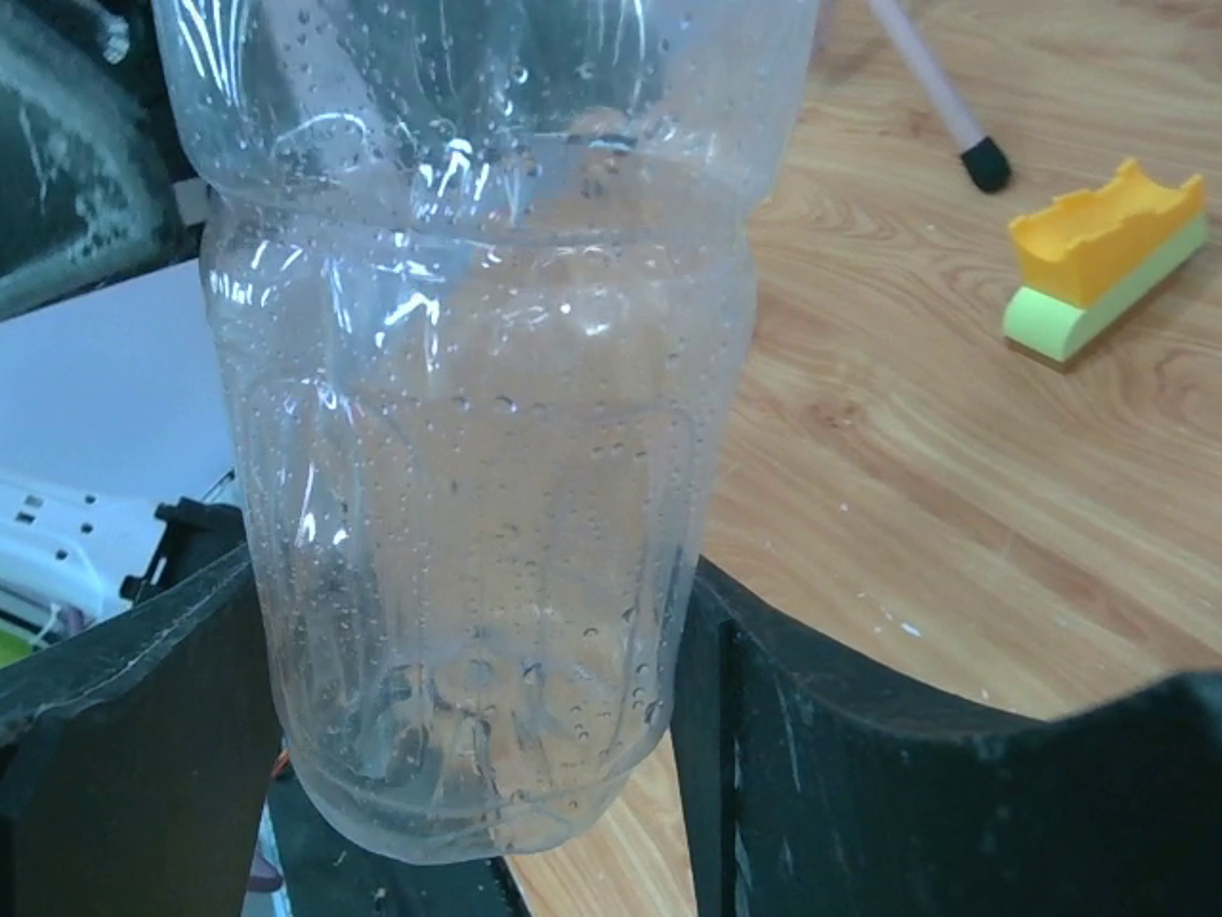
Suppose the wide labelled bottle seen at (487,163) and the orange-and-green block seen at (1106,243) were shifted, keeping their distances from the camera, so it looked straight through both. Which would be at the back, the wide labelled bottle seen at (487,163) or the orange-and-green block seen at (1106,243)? the orange-and-green block
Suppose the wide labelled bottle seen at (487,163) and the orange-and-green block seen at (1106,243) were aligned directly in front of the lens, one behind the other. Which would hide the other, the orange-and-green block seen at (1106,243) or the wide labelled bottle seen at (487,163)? the wide labelled bottle
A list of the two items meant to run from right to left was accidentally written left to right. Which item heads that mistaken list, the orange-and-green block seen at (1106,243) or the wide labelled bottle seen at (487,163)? the wide labelled bottle
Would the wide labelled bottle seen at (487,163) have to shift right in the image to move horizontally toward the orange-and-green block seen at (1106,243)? yes
